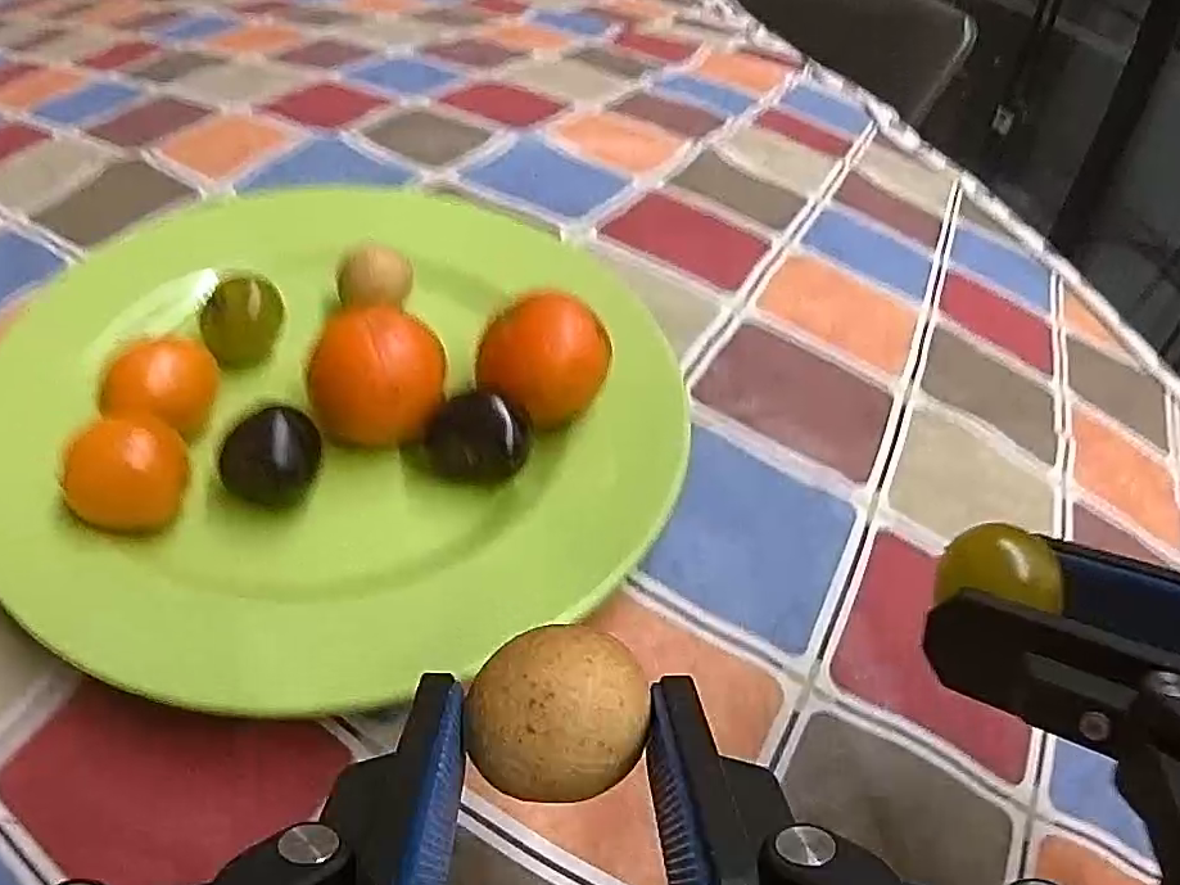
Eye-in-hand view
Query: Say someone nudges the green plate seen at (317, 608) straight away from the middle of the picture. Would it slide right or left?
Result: left
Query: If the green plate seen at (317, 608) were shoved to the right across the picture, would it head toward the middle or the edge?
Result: the middle
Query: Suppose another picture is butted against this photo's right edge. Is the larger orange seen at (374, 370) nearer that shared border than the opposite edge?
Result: no
